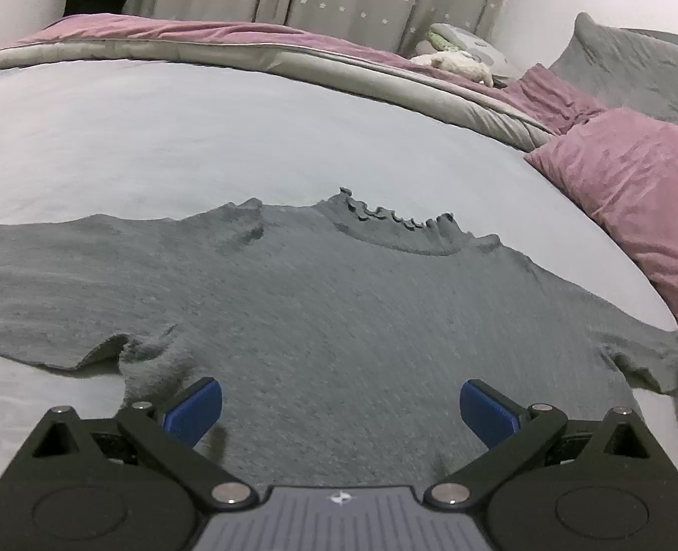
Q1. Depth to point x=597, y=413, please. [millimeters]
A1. around 222 millimeters

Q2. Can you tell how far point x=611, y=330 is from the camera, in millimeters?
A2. around 315 millimeters

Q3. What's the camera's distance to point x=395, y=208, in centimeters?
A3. around 38.8 centimeters

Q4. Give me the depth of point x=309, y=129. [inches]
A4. around 20.4 inches

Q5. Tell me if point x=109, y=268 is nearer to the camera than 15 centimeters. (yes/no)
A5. no

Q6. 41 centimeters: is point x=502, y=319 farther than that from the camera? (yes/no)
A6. no

